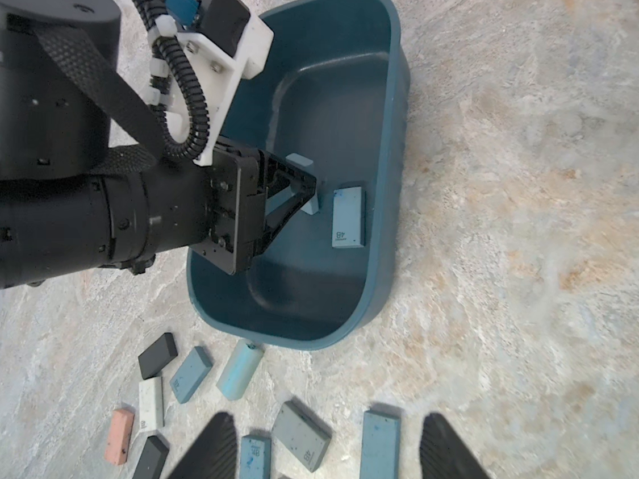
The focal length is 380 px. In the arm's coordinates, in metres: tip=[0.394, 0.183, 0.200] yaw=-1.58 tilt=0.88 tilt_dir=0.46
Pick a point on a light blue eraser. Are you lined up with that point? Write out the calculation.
Light blue eraser: at (193, 369)
Where the gripper would land if lowered vertically: (468, 379)
Error right in the picture ≈ -0.242 m
Error up in the picture ≈ -0.001 m
Picture right, in the arm's axes = (cos(yaw), sin(yaw)) = (cos(-1.58), sin(-1.58)) = (-0.009, -1.000)
Picture up, in the arm's axes = (-sin(yaw), cos(yaw)) = (1.000, -0.009)
Move = error right · picture right + error up · picture up = -0.242 · (-0.009, -1.000) + (-0.001) · (1.000, -0.009) = (0.001, 0.242) m
Target = tip + move = (0.394, 0.183) + (0.001, 0.242) = (0.395, 0.425) m
Length of the move = √(0.001² + 0.242²) = 0.242 m
Lined up (within 0.02 m)? 0.242 ≥ 0.02, so no
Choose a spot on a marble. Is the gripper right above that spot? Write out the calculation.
Marble: at (637, 317)
Where the gripper would land if lowered vertically: (468, 379)
Error right in the picture ≈ 0.095 m
Error up in the picture ≈ 0.035 m
Picture right, in the arm's axes = (cos(yaw), sin(yaw)) = (cos(-1.58), sin(-1.58)) = (-0.009, -1.000)
Picture up, in the arm's axes = (-sin(yaw), cos(yaw)) = (1.000, -0.009)
Move = error right · picture right + error up · picture up = 0.095 · (-0.009, -1.000) + 0.035 · (1.000, -0.009) = (0.034, -0.095) m
Target = tip + move = (0.394, 0.183) + (0.034, -0.095) = (0.428, 0.088) m
Length of the move = √(0.034² + (-0.095)²) = 0.101 m
Lined up (within 0.02 m)? 0.101 ≥ 0.02, so no
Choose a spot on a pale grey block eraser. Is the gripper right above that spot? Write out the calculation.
Pale grey block eraser: at (349, 196)
Where the gripper would land if lowered vertically: (468, 379)
Error right in the picture ≈ -0.076 m
Error up in the picture ≈ 0.125 m
Picture right, in the arm's axes = (cos(yaw), sin(yaw)) = (cos(-1.58), sin(-1.58)) = (-0.009, -1.000)
Picture up, in the arm's axes = (-sin(yaw), cos(yaw)) = (1.000, -0.009)
Move = error right · picture right + error up · picture up = -0.076 · (-0.009, -1.000) + 0.125 · (1.000, -0.009) = (0.126, 0.075) m
Target = tip + move = (0.394, 0.183) + (0.126, 0.075) = (0.520, 0.258) m
Length of the move = √(0.126² + 0.075²) = 0.147 m
Lined up (within 0.02 m)? 0.147 ≥ 0.02, so no
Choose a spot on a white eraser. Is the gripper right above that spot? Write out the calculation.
White eraser: at (152, 385)
Where the gripper would land if lowered vertically: (468, 379)
Error right in the picture ≈ -0.299 m
Error up in the picture ≈ -0.018 m
Picture right, in the arm's axes = (cos(yaw), sin(yaw)) = (cos(-1.58), sin(-1.58)) = (-0.009, -1.000)
Picture up, in the arm's axes = (-sin(yaw), cos(yaw)) = (1.000, -0.009)
Move = error right · picture right + error up · picture up = -0.299 · (-0.009, -1.000) + (-0.018) · (1.000, -0.009) = (-0.015, 0.299) m
Target = tip + move = (0.394, 0.183) + (-0.015, 0.299) = (0.379, 0.482) m
Length of the move = √((-0.015)² + 0.299²) = 0.299 m
Lined up (within 0.02 m)? 0.299 ≥ 0.02, so no
